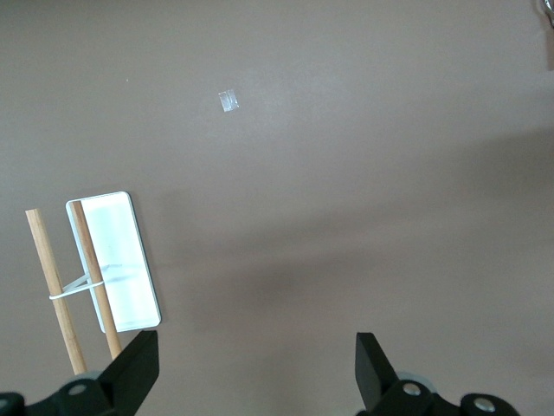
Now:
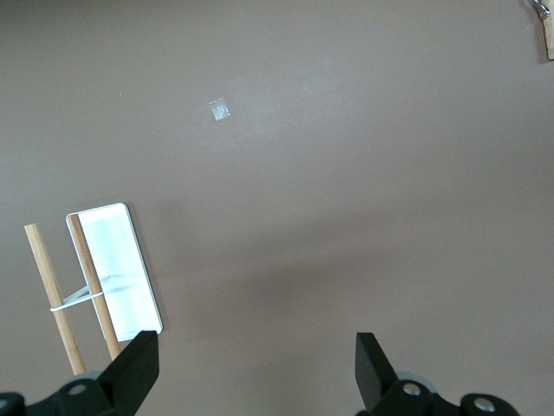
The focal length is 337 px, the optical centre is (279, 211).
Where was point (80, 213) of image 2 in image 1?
[82, 200]
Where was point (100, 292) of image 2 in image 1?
[101, 281]
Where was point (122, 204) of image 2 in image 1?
[124, 193]
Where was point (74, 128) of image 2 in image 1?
[78, 113]
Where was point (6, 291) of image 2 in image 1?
[0, 278]
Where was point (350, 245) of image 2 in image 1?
[353, 243]
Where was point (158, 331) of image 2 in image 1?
[156, 323]
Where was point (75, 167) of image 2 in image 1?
[77, 153]
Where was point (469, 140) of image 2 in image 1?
[476, 143]
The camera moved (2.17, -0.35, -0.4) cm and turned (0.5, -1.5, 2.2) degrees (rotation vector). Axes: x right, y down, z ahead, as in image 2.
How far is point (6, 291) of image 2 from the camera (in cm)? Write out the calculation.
In image 1: (0, 278)
Lens distortion: small
With the camera's turn undone = (0, 278) rotated by (-0.5, 1.5, -2.2) degrees = (17, 290)
Disparity in x = 17 − 6 = 11 px
Pixels from centre = 17 − 279 = -262 px
Depth = (focal length × move right − pixels from centre × move ahead) ÷ disparity = (337 × 2.17 − (-262) × (-0.4)) ÷ 11 = (731.29 − 104.8) ÷ 11 = 626.49 ÷ 11 = 57.0 cm
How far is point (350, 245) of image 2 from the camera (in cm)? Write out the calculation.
In image 1: (353, 243)
Lens distortion: small
With the camera's turn undone = (353, 243) rotated by (-0.5, 1.5, -2.2) degrees = (364, 243)
Disparity in x = 364 − 350 = 14 px
Pixels from centre = 364 − 279 = 85 px
Depth = (focal length × move right − pixels from centre × move ahead) ÷ disparity = (337 × 2.17 − 85 × (-0.4)) ÷ 14 = (731.29 − (-34)) ÷ 14 = 765.29 ÷ 14 = 54.7 cm
